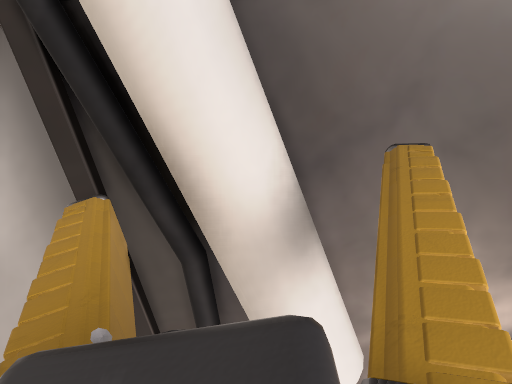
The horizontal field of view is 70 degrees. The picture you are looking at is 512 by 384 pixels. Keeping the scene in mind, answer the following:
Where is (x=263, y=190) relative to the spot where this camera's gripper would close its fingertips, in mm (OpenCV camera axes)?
(6, -3, -9)

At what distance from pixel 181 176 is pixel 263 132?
41mm

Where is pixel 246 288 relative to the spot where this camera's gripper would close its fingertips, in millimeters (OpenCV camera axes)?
(-2, 46, 15)

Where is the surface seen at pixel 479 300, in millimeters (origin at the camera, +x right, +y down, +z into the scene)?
(44, 21, 72)

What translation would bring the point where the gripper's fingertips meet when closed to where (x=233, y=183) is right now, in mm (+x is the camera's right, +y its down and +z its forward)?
(-6, -6, -14)

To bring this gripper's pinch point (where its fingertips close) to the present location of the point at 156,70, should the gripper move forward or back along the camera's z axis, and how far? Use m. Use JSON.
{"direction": "back", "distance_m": 0.033}

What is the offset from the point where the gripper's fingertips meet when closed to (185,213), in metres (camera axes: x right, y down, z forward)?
(-0.040, 0.011, 0.055)

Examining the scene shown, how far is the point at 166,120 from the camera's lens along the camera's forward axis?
0.146 metres

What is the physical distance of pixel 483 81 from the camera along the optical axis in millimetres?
193

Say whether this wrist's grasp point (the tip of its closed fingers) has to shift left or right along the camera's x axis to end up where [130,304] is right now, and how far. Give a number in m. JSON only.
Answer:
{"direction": "left", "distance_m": 0.040}

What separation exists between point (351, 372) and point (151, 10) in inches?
8.34

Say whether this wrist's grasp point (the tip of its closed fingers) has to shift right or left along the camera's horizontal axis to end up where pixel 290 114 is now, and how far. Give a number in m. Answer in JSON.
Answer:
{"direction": "right", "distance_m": 0.022}

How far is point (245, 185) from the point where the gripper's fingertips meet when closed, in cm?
1.3

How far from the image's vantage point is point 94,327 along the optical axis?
0.087 meters

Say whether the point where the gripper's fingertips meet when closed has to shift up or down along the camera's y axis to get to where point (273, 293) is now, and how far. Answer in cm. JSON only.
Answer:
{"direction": "down", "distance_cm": 4.8}

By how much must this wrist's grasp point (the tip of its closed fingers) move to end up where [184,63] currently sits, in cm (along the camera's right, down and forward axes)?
(-2.3, -5.0, -3.4)

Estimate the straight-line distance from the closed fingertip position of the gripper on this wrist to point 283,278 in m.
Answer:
0.044

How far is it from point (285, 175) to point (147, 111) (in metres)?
0.066

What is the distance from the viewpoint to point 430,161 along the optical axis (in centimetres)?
13.3

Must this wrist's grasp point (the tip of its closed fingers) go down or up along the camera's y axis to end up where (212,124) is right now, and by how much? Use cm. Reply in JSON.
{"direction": "up", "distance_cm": 2.9}
